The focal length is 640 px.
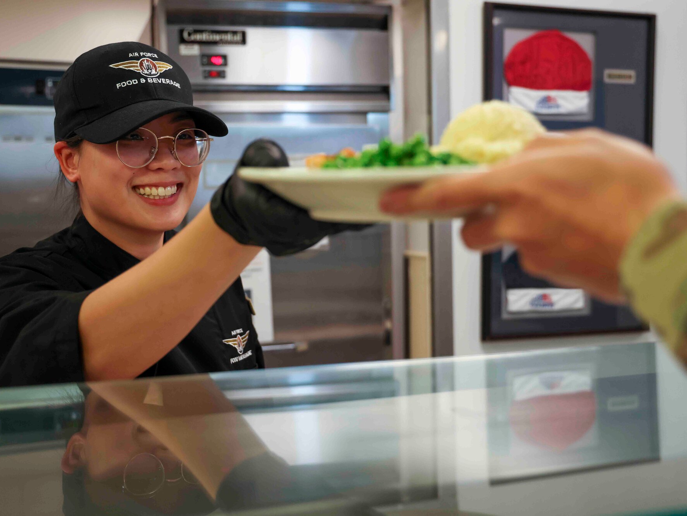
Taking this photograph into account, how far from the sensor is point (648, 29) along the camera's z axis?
2543 mm

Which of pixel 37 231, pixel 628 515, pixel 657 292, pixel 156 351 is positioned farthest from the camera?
pixel 37 231

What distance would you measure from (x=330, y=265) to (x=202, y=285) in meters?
1.69

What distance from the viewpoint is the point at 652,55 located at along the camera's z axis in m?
2.54

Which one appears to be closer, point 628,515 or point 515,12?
point 628,515

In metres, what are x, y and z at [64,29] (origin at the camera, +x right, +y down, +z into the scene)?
(-0.94, -0.77, 2.15)

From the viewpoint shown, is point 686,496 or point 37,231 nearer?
point 686,496

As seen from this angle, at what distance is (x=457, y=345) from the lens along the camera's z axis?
2476 millimetres

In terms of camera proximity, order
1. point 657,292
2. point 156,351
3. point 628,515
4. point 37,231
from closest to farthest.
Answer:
point 657,292, point 628,515, point 156,351, point 37,231

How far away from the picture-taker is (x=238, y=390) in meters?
0.81

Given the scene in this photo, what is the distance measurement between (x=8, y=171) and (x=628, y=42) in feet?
7.65

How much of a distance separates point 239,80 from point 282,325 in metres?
0.91

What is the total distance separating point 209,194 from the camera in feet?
7.51

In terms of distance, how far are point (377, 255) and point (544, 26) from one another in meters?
1.06

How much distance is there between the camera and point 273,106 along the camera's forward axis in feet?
7.66

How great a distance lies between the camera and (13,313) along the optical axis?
0.85 m

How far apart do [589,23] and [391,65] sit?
2.57 feet

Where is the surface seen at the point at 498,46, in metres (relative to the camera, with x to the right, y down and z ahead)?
(0.57, -0.78, 2.38)

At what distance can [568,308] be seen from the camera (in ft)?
8.38

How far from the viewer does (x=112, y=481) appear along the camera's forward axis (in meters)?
0.57

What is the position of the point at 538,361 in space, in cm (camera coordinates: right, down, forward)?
(29, 15, 96)

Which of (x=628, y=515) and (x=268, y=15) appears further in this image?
(x=268, y=15)

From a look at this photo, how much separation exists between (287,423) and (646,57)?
95.7 inches
